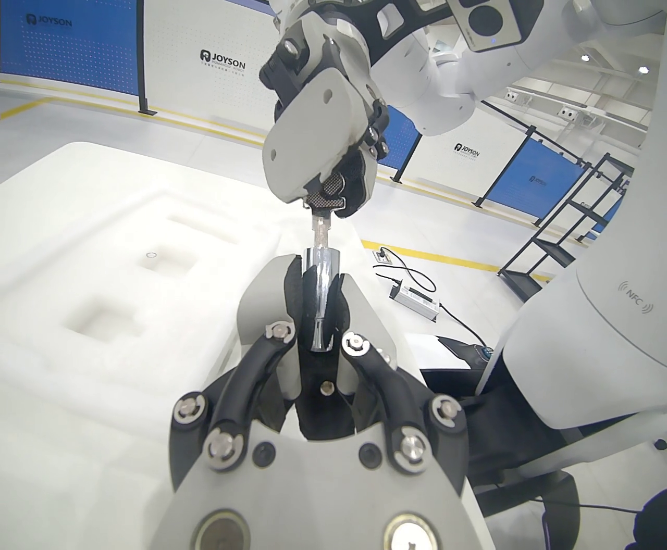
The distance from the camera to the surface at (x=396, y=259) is 1.82 m.
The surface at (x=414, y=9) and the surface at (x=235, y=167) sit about 2.23 m from each other.
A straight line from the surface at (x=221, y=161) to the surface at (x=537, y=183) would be 4.26 m long.
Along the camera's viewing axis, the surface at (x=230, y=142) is 2.49 m out.
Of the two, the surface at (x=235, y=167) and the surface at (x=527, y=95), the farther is the surface at (x=527, y=95).
